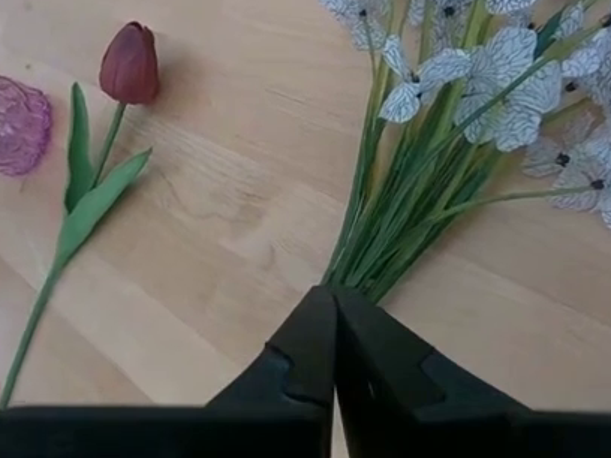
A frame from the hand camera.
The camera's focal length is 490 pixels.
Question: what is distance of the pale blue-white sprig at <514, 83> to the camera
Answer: About 6.2 inches

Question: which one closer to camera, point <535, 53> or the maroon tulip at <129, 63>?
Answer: Point <535, 53>

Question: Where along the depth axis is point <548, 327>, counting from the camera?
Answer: About 6.9 inches

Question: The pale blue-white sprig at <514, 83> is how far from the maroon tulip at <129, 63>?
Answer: About 7.8 inches

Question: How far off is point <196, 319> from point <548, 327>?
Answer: About 6.4 inches

